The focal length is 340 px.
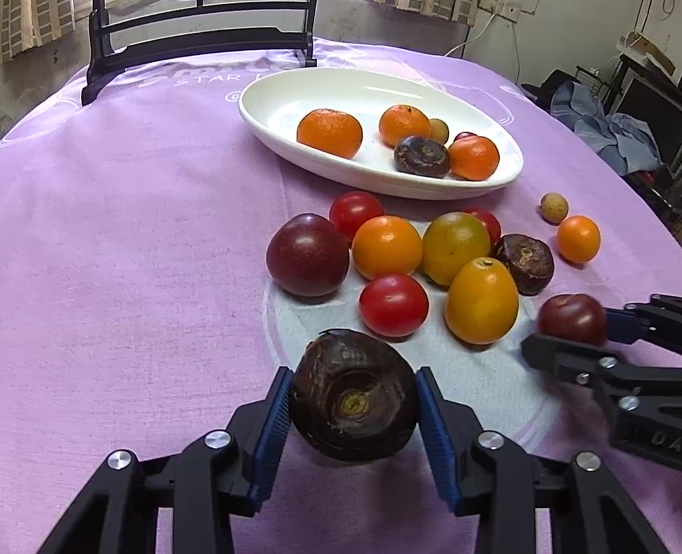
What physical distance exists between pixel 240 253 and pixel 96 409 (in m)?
0.111

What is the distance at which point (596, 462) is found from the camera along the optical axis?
5.6 cm

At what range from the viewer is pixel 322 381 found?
101 millimetres

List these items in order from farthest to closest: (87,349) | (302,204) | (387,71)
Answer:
(387,71) → (302,204) → (87,349)

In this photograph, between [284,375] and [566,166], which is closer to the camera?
[284,375]

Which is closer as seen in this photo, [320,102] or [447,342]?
[447,342]

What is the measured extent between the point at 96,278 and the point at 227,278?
0.265ft

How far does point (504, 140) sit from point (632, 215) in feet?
0.702

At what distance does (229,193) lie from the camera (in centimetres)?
21.2

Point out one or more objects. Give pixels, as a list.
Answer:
- dark brown water chestnut [353,396]

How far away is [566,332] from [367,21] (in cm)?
118.1

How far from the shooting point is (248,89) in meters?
0.259

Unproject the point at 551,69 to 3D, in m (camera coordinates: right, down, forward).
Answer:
(0.896, -0.919, 1.046)

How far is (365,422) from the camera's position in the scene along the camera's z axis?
0.098m

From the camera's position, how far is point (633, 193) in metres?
0.358

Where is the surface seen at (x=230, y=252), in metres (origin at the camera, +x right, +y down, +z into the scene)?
(-0.061, -0.014, 0.180)

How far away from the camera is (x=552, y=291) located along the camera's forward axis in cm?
19.4

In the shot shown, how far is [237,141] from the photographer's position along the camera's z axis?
26.1cm
